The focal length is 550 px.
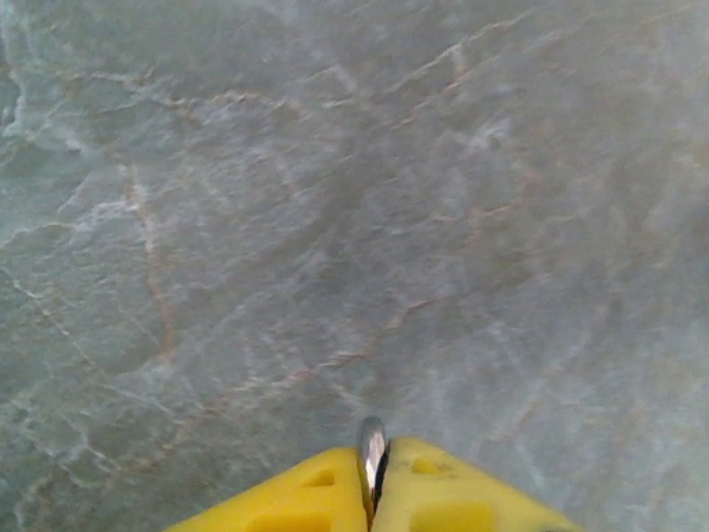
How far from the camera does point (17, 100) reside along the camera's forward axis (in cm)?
10.7

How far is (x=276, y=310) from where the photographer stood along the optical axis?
0.441ft

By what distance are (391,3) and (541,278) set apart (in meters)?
0.110

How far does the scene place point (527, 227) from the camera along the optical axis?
0.202 m

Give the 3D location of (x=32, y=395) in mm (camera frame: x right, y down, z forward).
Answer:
(-59, 24, 102)

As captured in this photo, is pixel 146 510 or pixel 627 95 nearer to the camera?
pixel 146 510

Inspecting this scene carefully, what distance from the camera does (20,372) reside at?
0.101m

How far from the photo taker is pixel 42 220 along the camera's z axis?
0.107 m

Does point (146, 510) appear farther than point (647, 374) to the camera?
No

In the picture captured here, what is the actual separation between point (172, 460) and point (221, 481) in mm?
12

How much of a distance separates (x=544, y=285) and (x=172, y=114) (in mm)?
144

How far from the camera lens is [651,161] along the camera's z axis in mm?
276

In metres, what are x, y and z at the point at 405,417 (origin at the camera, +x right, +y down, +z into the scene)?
(0.015, 0.043, 0.154)

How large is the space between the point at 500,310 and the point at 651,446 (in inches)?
4.63

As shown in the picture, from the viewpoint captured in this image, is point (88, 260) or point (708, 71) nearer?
point (88, 260)

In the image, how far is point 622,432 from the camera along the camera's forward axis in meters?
0.224

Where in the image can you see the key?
[372, 447]

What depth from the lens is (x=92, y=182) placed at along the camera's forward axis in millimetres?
113
